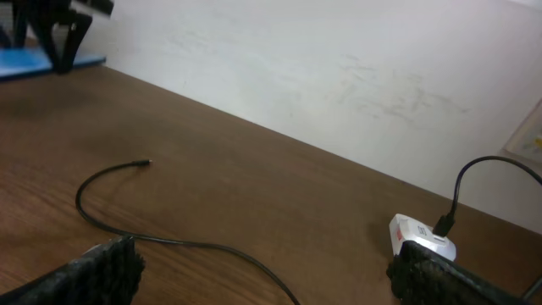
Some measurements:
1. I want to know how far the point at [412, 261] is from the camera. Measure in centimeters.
8.5
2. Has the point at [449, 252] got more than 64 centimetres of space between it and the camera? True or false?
False.
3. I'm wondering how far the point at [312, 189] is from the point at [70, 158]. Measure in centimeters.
36.5
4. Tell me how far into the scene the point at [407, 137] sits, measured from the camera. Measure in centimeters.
57.6
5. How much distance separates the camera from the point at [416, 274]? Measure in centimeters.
8.2
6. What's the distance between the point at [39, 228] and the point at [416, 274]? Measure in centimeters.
33.2
